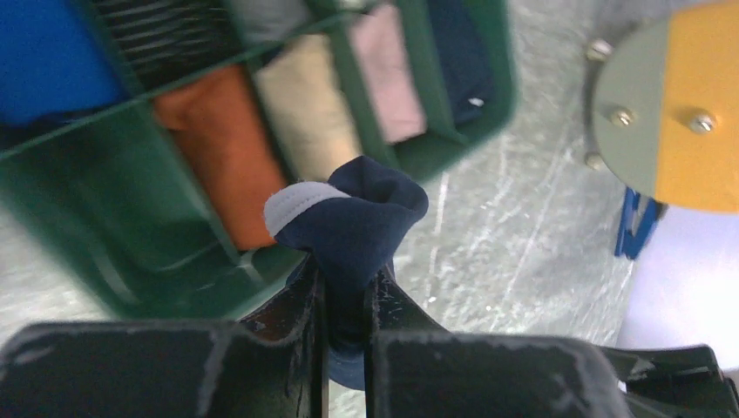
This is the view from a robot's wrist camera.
- Should someone behind the camera, looking the same way, grab the rust-orange cloth roll near x=206, y=111 with their left or right hand to avoid reaching across their body?
- left
- Would a block dropped immediately to the image-right of the rust-orange cloth roll near x=206, y=111 crowd the space between the rust-orange cloth roll near x=206, y=111 and the bright blue roll near x=57, y=76?
- no
- Which side of the image, right or left, is farther from the bright blue roll near x=57, y=76?
- right
